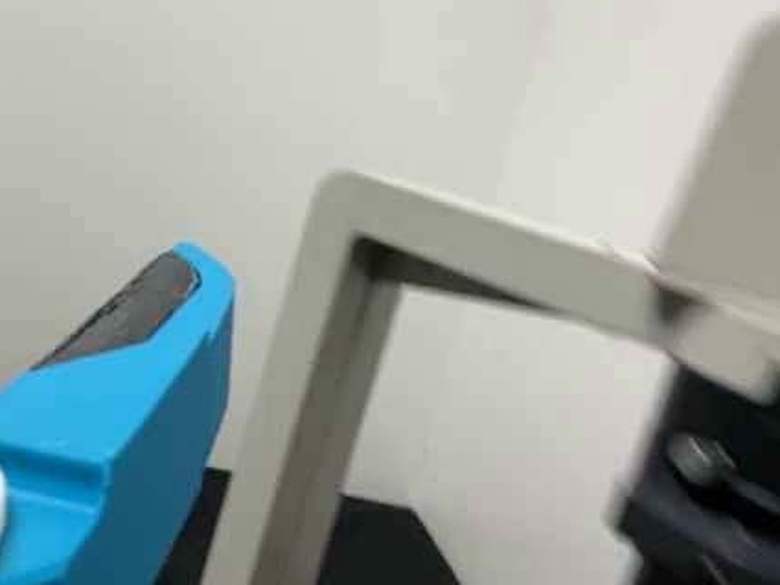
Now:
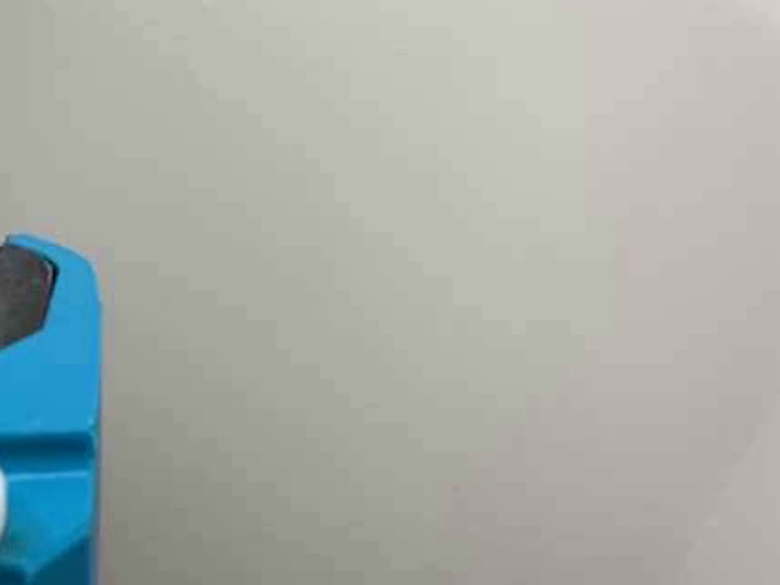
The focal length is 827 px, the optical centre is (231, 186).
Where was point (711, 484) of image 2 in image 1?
[500, 141]
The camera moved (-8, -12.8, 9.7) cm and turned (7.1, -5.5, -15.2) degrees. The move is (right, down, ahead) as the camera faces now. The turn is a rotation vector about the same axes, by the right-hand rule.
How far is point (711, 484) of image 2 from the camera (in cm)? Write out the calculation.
In image 1: (500, 141)
Lens distortion: small
Corrected for the turn = (500, 141) rotated by (-7.1, 5.5, 15.2) degrees = (581, 329)
Disparity in y = 329 - 484 = -155 px
Pixels from centre = 329 - 186 = 143 px
Depth = (focal length · move down - pixels from centre · move ahead) / disparity = (827 · (-12.8) - 143 · 9.7) / (-155) = (-10585.6 - 1387.1) / (-155) = -11972.7 / (-155) = 77.2 cm
